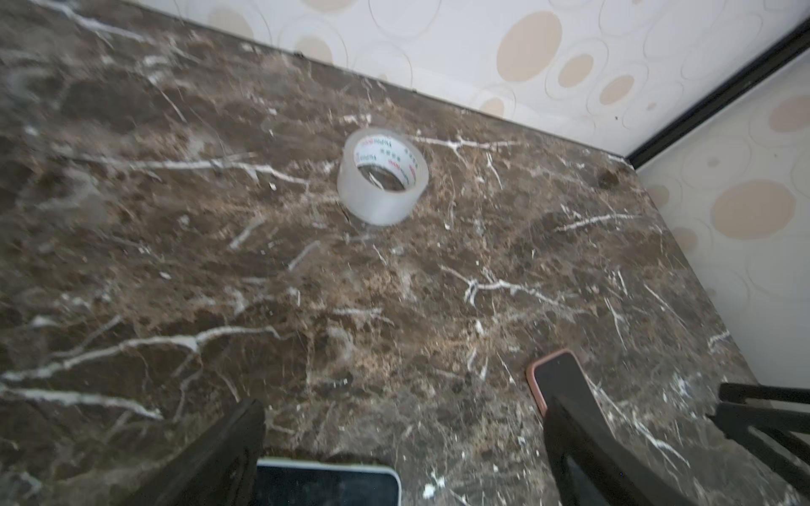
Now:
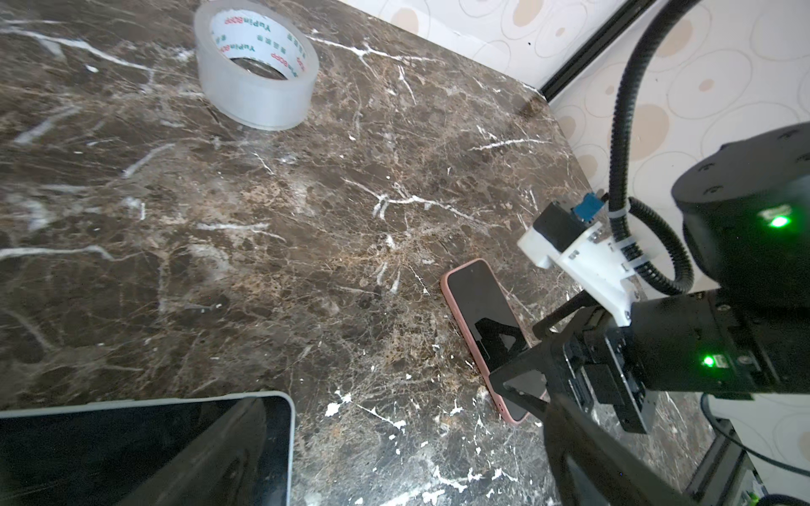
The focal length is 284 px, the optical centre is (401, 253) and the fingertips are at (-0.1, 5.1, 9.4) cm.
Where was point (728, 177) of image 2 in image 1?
out of view
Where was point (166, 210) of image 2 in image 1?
[313, 297]
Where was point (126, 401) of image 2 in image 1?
[286, 459]
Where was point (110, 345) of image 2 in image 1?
[276, 409]
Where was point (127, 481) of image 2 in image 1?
out of view
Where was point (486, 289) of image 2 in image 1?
[572, 383]
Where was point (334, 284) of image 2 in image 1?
[432, 367]
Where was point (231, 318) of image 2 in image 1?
[353, 393]
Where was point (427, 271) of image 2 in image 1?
[513, 358]
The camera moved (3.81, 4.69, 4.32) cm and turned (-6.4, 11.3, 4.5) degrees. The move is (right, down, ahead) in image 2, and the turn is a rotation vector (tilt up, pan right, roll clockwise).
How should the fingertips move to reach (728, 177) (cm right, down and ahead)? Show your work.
Same point in image 1: out of view, so can't triangulate
Estimated depth ≈ 13.7 cm
Right of the camera ≈ 15.9 cm
Down from the camera ≈ -3.4 cm
Offset = (right, down, depth) − fingertips = (15.9, -3.4, 13.7) − (-0.1, 5.1, 9.4) = (16.0, -8.5, 4.3) cm
Would closing now pinch that exact spot? no
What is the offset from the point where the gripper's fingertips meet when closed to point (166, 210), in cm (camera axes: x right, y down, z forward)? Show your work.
Same point in image 1: (313, 297)
Lens distortion: small
Without the rotation = (313, 297) rotated by (6.4, -11.3, -4.5) degrees = (251, 277)
Disparity in x = 251 − 166 = 85 px
Pixels from centre = 251 − 401 = -150 px
Depth = (focal length × move right − pixels from centre × move ahead) ÷ disparity = (284 × 3.81 − (-150) × 4.32) ÷ 85 = (1082.04 − (-648)) ÷ 85 = 1730.04 ÷ 85 = 20.4 cm
Right of the camera ≈ -16.9 cm
Down from the camera ≈ -2.9 cm
Offset = (right, down, depth) − fingertips = (-16.9, -2.9, 20.4) − (-0.1, 5.1, 9.4) = (-16.8, -8.0, 11.0) cm
Would closing now pinch that exact spot? no
